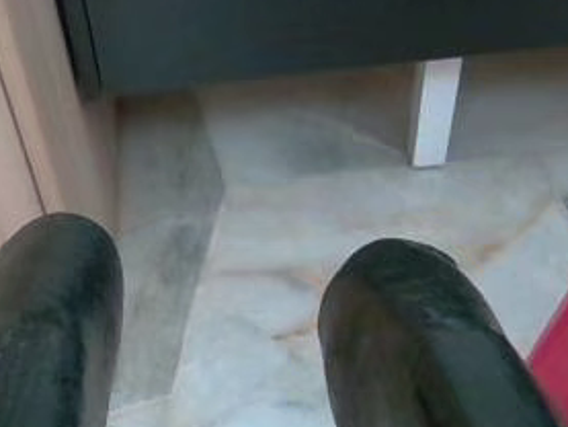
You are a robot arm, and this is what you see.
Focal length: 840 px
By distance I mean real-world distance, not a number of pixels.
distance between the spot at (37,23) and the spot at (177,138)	0.454 m
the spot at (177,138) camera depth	1.038 m
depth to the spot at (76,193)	0.666 m
